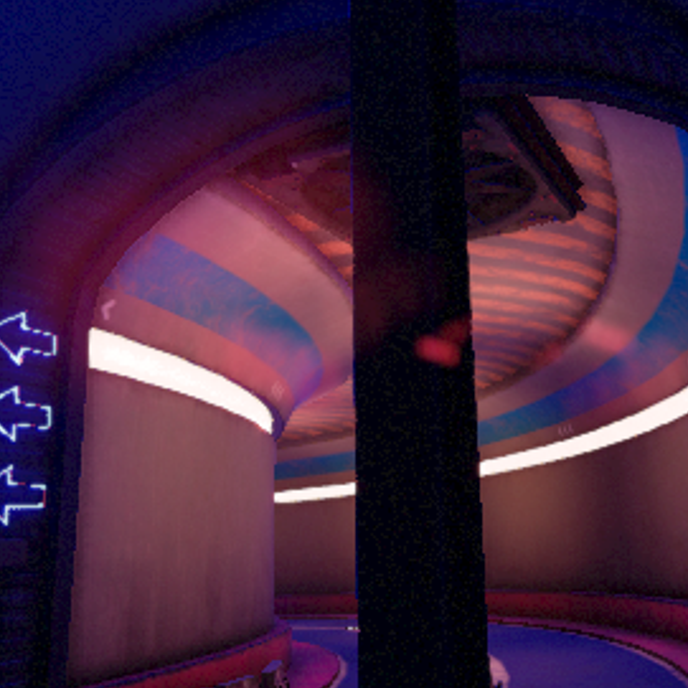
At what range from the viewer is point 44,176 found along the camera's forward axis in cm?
1520

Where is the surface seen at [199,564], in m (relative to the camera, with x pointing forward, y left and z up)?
(21.42, 3.37, -5.53)

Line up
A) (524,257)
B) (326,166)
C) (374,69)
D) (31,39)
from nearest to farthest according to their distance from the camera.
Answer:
(374,69) → (31,39) → (326,166) → (524,257)

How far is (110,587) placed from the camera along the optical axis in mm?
18256

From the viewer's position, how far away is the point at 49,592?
16.0 m

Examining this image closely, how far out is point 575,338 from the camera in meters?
29.7

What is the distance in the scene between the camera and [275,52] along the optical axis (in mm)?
13370

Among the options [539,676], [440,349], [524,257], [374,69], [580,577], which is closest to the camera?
[440,349]

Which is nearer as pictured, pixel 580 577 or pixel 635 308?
pixel 635 308

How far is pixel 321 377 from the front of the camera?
3216 centimetres

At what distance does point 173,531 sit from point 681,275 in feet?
46.6

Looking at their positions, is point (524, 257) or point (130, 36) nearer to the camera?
point (130, 36)

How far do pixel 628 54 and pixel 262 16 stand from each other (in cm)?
578

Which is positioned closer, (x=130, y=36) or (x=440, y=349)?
(x=440, y=349)

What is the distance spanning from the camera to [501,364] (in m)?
36.9

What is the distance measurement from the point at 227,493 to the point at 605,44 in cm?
1622

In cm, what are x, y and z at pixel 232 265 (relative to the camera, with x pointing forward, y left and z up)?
(2043, 247, 187)

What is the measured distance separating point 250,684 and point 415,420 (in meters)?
19.4

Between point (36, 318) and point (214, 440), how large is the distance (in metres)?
7.12

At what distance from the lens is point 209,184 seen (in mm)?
17566

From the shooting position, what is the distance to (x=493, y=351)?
115 ft

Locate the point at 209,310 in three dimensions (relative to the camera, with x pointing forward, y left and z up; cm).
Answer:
(2124, 310, 80)

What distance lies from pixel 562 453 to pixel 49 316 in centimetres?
2854
